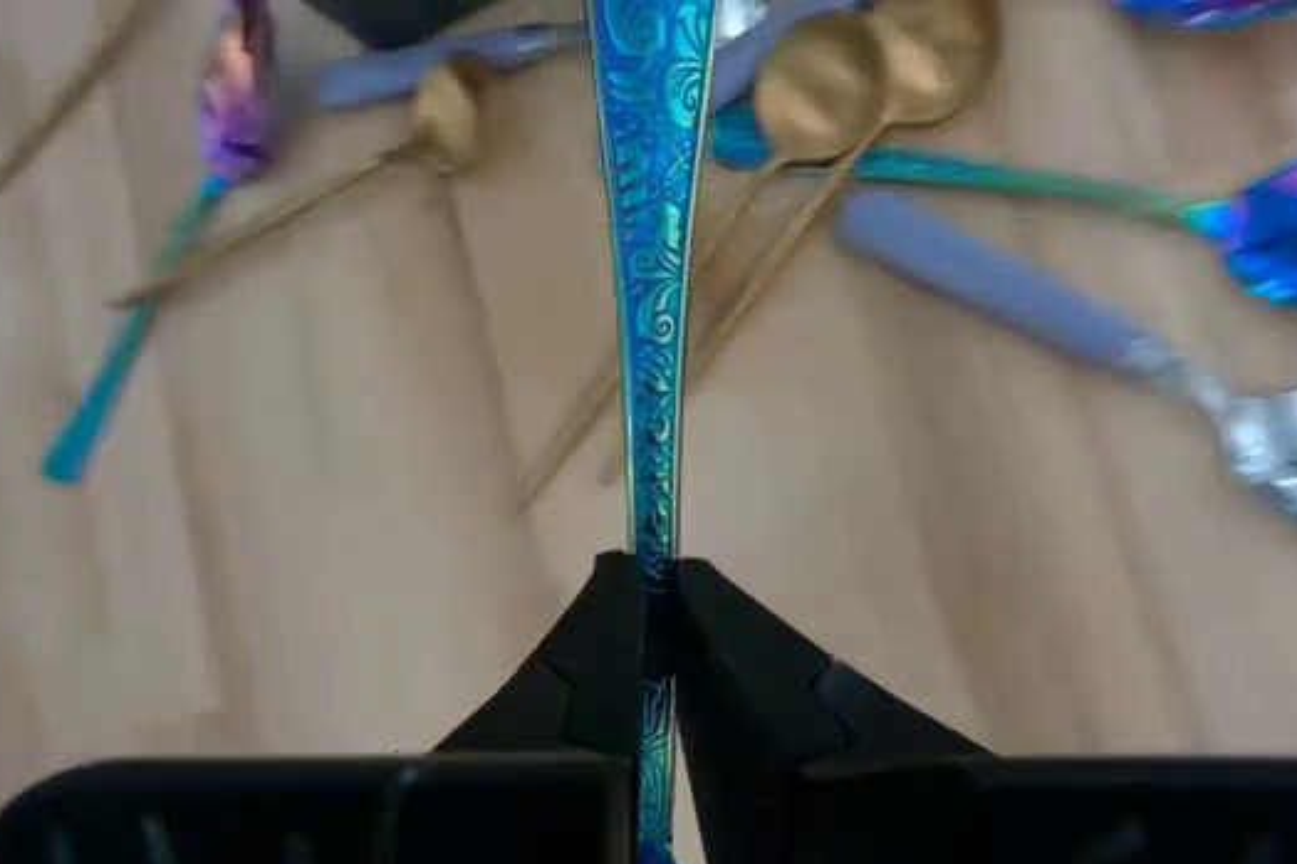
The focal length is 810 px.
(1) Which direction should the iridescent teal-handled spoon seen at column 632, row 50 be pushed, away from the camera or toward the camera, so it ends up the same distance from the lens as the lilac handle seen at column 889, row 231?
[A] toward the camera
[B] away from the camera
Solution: B
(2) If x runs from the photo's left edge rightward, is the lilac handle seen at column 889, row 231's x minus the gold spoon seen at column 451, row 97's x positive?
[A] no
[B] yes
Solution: B
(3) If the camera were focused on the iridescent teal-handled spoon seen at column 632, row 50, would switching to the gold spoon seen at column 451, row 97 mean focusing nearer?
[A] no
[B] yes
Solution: A
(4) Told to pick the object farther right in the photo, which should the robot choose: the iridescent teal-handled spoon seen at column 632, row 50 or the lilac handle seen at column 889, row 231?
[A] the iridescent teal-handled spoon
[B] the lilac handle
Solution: B
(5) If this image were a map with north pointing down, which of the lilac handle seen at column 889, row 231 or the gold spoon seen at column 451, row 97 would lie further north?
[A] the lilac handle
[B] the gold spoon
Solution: A
